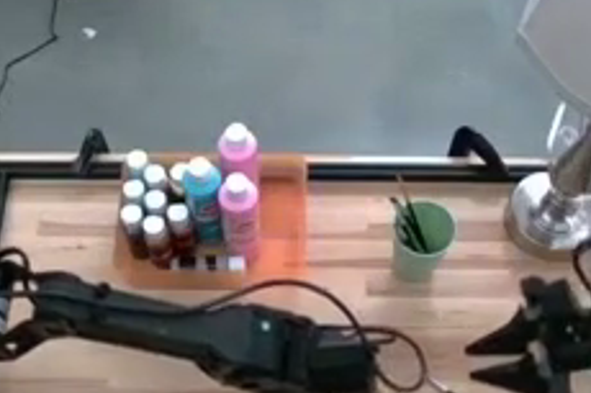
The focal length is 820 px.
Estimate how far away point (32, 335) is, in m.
0.71
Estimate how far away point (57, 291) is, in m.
0.69
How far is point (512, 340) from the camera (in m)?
0.93
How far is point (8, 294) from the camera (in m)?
0.74
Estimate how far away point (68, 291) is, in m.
0.70
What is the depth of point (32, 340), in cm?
71.1
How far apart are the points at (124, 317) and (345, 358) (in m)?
0.22
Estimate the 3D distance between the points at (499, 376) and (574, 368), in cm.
7.9
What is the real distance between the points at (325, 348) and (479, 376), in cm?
20.2
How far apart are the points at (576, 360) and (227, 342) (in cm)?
38.4
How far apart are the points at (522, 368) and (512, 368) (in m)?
0.01
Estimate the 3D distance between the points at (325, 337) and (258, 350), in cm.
17.5
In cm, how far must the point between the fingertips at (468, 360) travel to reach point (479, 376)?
2.5
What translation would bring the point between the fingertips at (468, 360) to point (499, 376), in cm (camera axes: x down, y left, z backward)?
1.5, -2.7, 2.9
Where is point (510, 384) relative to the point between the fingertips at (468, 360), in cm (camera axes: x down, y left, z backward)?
2.3, -3.9, 2.6
